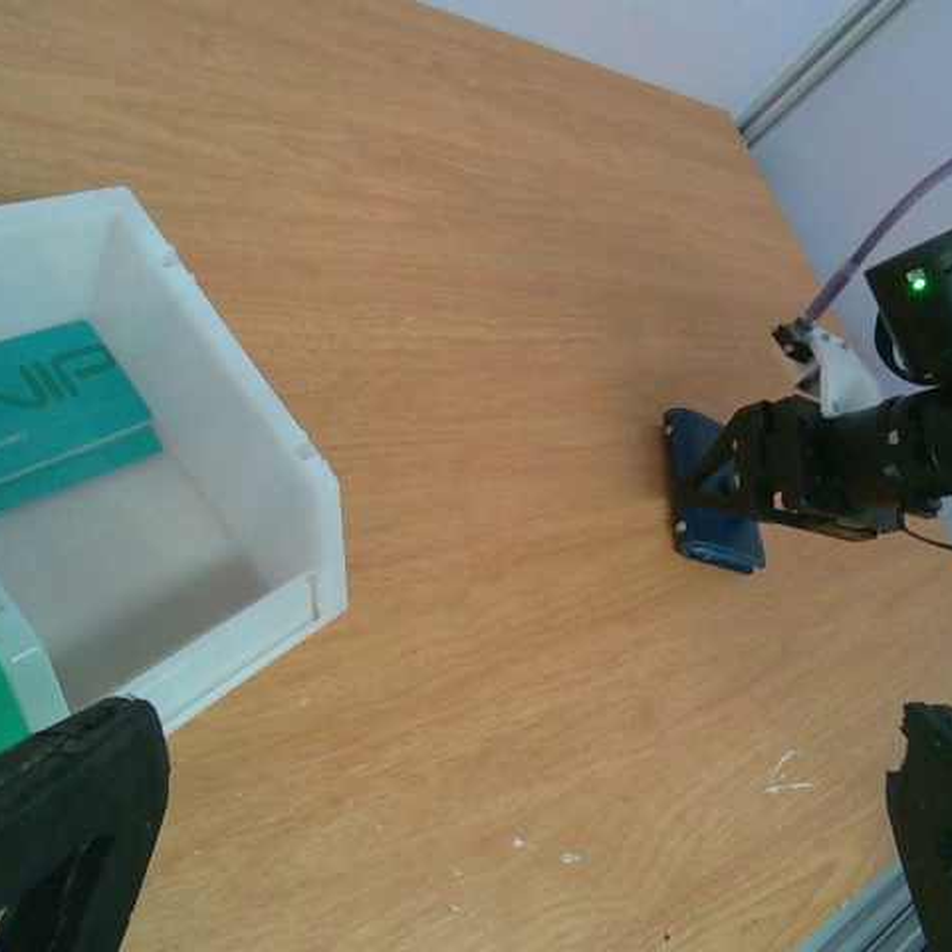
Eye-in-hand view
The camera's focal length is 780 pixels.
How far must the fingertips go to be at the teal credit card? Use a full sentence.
The separation between the fingertips and the teal credit card measures 293 mm.
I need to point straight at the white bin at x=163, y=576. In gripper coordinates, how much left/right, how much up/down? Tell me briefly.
The gripper should go 150 mm left and 105 mm down.
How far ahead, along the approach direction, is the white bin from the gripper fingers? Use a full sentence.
The remaining forward travel before the fingers are even with the white bin is 193 mm.
